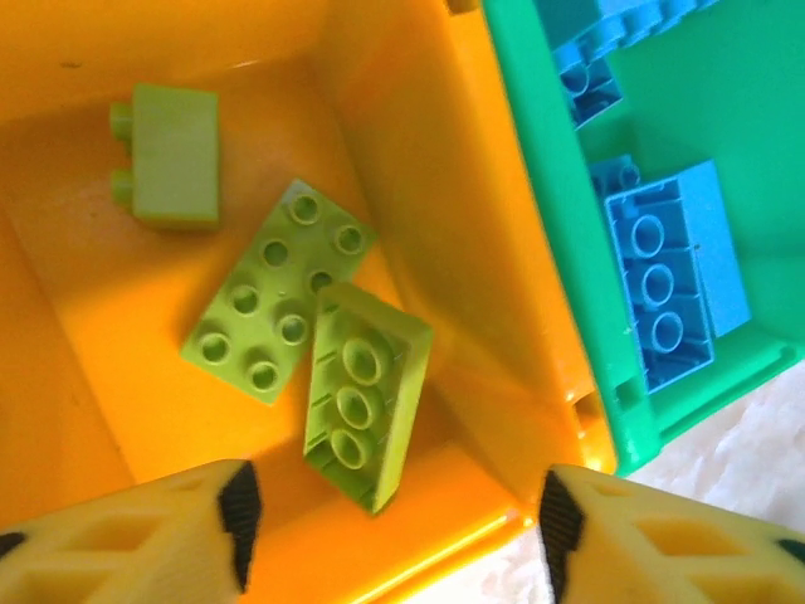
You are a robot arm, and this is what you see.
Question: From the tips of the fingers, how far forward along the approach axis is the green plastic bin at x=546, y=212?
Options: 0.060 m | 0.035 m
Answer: 0.035 m

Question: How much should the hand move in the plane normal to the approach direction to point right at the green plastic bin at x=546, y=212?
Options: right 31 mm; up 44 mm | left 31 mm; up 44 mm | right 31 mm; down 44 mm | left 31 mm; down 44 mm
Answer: right 31 mm; up 44 mm

